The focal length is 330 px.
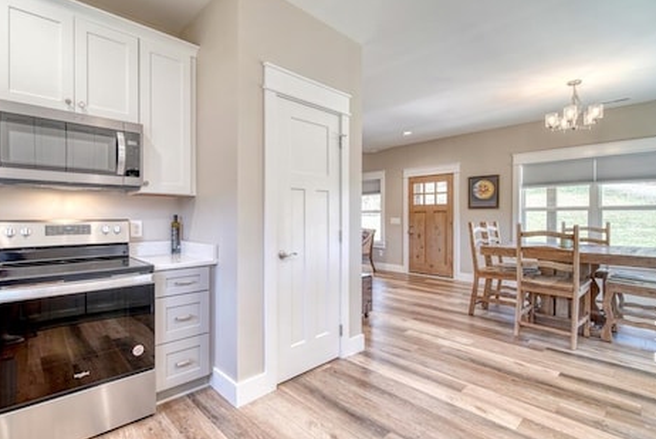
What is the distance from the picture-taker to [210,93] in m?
2.17

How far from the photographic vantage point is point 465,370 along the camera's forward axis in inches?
106

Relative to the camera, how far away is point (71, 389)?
4.89 ft

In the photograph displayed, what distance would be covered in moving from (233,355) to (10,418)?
43.3 inches

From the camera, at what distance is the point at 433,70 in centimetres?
360

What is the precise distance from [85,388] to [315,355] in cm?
154

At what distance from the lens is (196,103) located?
228 centimetres

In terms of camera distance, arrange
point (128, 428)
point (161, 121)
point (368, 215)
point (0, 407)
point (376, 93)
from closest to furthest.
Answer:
1. point (0, 407)
2. point (128, 428)
3. point (161, 121)
4. point (376, 93)
5. point (368, 215)

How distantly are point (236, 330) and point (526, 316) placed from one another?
337 cm

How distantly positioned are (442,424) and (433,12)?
2.77 metres

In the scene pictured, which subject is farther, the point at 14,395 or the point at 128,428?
the point at 128,428

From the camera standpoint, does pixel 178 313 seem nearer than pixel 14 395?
No

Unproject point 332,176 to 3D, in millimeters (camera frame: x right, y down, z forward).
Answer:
(3, -340, 2658)

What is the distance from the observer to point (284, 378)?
7.55ft

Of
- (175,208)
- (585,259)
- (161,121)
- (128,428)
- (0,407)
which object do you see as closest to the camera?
(0,407)

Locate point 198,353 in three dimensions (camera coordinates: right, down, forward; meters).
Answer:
(-0.88, 0.88, 2.06)

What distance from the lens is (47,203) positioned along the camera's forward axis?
1859mm

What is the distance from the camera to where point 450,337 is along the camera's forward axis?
339 centimetres

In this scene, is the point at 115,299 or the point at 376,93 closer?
the point at 115,299

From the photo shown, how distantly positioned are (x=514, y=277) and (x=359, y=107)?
2516 millimetres

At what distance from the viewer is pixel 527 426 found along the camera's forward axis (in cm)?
203

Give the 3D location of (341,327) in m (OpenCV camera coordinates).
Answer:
(0.07, 0.89, 2.75)

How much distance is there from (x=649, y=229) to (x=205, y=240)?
5606 mm
